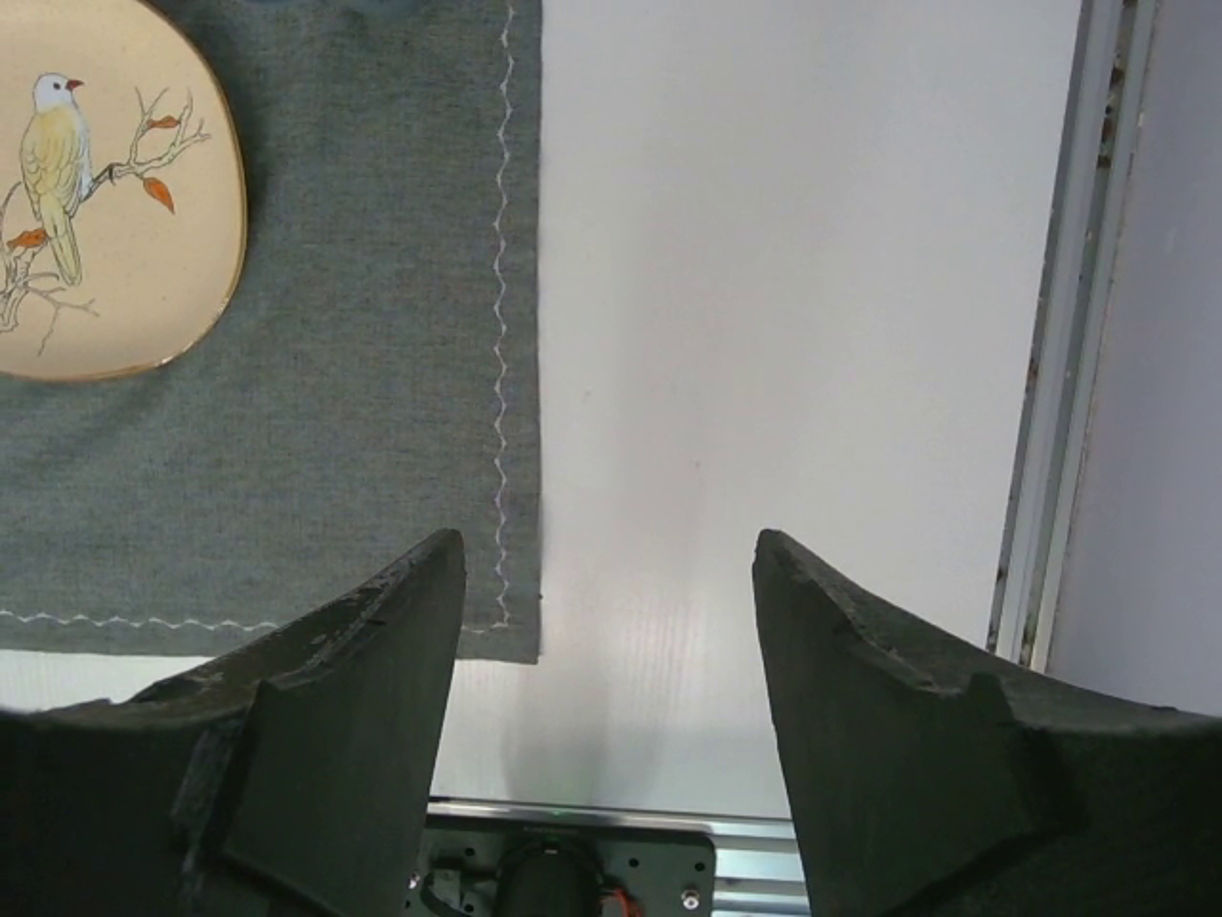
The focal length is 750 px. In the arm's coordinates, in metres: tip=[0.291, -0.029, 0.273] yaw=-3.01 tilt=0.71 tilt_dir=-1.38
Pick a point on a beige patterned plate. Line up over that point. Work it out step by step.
Beige patterned plate: at (121, 163)
Spot straight below the gripper: (632, 399)
Gap right in the picture ≈ -0.269 m
Gap up in the picture ≈ 0.122 m
Picture right, in the arm's axes = (cos(yaw), sin(yaw)) = (cos(-3.01), sin(-3.01)) = (-0.991, -0.131)
Picture up, in the arm's axes = (-sin(yaw), cos(yaw)) = (0.131, -0.991)
Move = gap right × picture right + gap up × picture up = -0.269 × (-0.991, -0.131) + 0.122 × (0.131, -0.991) = (0.283, -0.086) m
New position = tip + move = (0.291, -0.029) + (0.283, -0.086) = (0.574, -0.115) m
Length of the move = √(0.283² + (-0.086)²) = 0.296 m
Already lined up (within 0.02 m)? 0.296 ≥ 0.02, so no
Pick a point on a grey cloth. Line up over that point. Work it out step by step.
Grey cloth: at (188, 505)
Spot straight below the gripper: (632, 399)
Gap right in the picture ≈ -0.257 m
Gap up in the picture ≈ -0.064 m
Picture right, in the arm's axes = (cos(yaw), sin(yaw)) = (cos(-3.01), sin(-3.01)) = (-0.991, -0.131)
Picture up, in the arm's axes = (-sin(yaw), cos(yaw)) = (0.131, -0.991)
Move = gap right × picture right + gap up × picture up = -0.257 × (-0.991, -0.131) + (-0.064) × (0.131, -0.991) = (0.246, 0.097) m
New position = tip + move = (0.291, -0.029) + (0.246, 0.097) = (0.537, 0.068) m
Length of the move = √(0.246² + 0.097²) = 0.264 m
Already lined up (within 0.02 m)? 0.264 ≥ 0.02, so no
